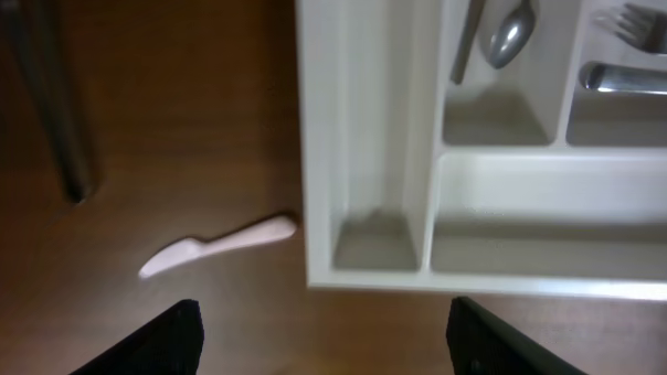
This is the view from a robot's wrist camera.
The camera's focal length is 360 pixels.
> Is the surface at x=175, y=260 nearer to the point the photo was taken from than the surface at x=650, y=210? Return a boolean.
False
> Which of these is closer to the viewer: the surface at x=173, y=43 or the surface at x=189, y=264? Answer in a sentence.
Measured from the camera, the closer of the surface at x=173, y=43 and the surface at x=189, y=264 is the surface at x=173, y=43.
> Depth check: which is nearer the camera, the surface at x=224, y=331 or the surface at x=116, y=78? Answer in a sentence.
Out of the surface at x=224, y=331 and the surface at x=116, y=78, closest to the camera is the surface at x=116, y=78.
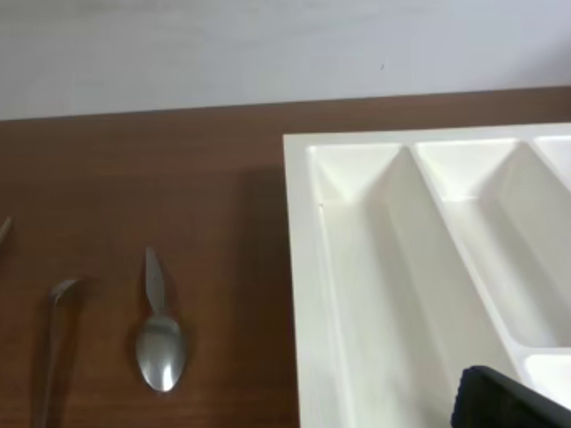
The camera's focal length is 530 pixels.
> Is the surface at x=178, y=189 nearer to the point the photo was taken from than the surface at x=228, y=307? Return a boolean.
False
> Which of these is closer to the viewer: the surface at x=61, y=348 or the surface at x=7, y=182? Answer in a sentence.
Measured from the camera, the closer of the surface at x=61, y=348 and the surface at x=7, y=182 is the surface at x=61, y=348.
> Depth check: which is nearer the camera, the surface at x=251, y=417 or the surface at x=283, y=35? Answer in a sentence.
Out of the surface at x=251, y=417 and the surface at x=283, y=35, closest to the camera is the surface at x=251, y=417.
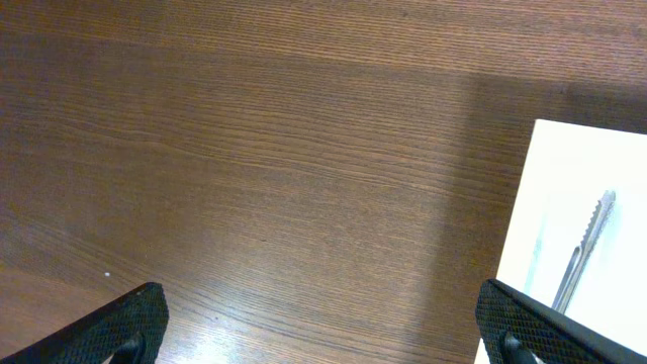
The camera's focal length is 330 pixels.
> Which of these is closer to the viewer: the surface at x=44, y=108 or the surface at x=275, y=213? Answer in a sentence.
Measured from the camera, the closer of the surface at x=44, y=108 and the surface at x=275, y=213 is the surface at x=275, y=213.
> Depth check: which is nearer the camera, the surface at x=474, y=305 or the surface at x=165, y=116? Answer in a sentence.
Out of the surface at x=474, y=305 and the surface at x=165, y=116, closest to the camera is the surface at x=474, y=305.
